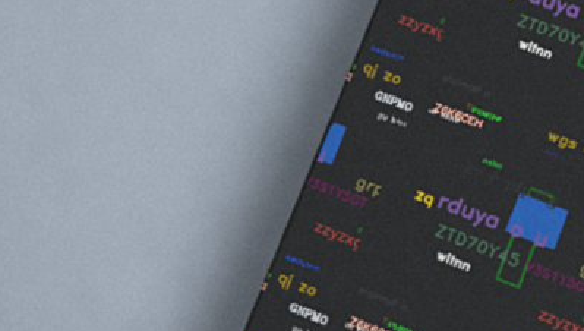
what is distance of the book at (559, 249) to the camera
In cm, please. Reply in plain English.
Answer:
Around 24.7 cm.
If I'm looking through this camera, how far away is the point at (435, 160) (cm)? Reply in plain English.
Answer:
The depth is 25.1 cm.
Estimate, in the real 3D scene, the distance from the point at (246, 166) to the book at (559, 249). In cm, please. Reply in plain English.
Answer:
7.9 cm
